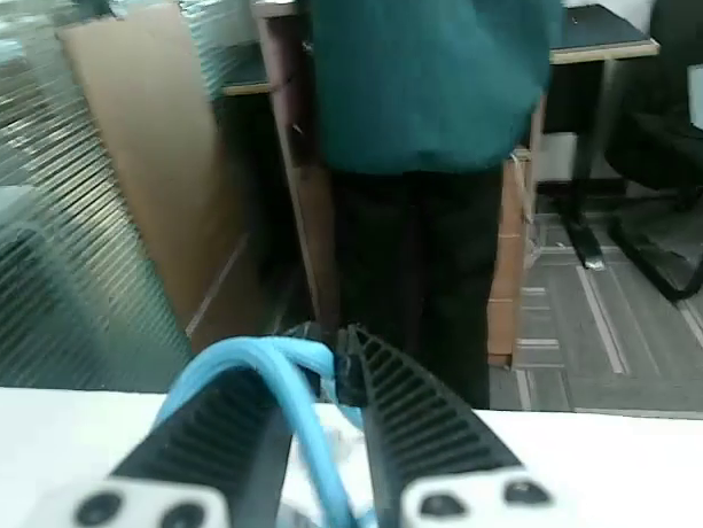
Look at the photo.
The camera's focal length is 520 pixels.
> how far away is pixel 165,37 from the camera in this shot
1.296 m.
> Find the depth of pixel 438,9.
0.679 m.
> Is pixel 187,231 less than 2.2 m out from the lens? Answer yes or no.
Yes.
